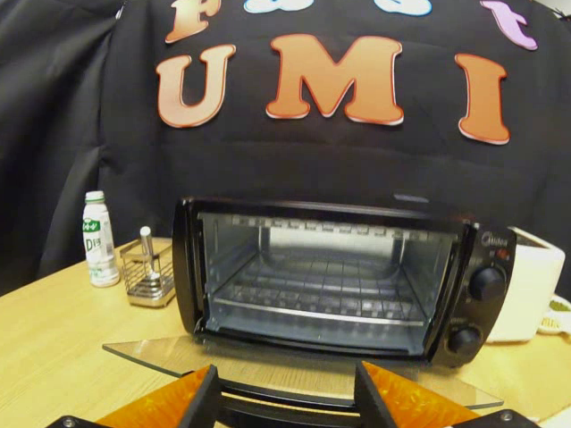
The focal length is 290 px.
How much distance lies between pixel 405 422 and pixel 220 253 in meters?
0.268

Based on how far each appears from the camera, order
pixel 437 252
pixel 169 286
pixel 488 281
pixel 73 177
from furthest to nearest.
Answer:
pixel 73 177
pixel 169 286
pixel 437 252
pixel 488 281

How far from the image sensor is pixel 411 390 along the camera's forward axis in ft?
0.313

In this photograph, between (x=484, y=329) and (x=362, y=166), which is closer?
(x=484, y=329)

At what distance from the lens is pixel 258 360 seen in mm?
273

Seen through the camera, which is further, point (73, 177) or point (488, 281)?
point (73, 177)

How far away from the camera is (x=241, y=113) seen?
0.738 m

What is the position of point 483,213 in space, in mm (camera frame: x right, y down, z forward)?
(500, -20, 621)

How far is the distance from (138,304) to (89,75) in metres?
0.946

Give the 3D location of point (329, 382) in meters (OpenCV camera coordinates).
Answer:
(0.044, 0.189, 0.241)

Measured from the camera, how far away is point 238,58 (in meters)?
0.718

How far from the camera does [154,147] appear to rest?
0.811 meters

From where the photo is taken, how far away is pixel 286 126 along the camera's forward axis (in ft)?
2.348

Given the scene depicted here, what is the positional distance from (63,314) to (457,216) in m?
0.537

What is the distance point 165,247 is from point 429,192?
2.094 feet

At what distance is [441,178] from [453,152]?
84 mm

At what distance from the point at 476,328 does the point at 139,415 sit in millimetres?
282

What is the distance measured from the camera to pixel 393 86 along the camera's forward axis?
25.10 inches

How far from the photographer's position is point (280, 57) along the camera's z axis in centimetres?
69.1

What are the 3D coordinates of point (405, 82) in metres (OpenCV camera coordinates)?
(0.297, -0.392, 0.629)

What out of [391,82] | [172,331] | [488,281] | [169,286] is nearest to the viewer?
[488,281]

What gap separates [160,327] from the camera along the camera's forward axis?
0.330m

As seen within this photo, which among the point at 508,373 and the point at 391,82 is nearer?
the point at 508,373
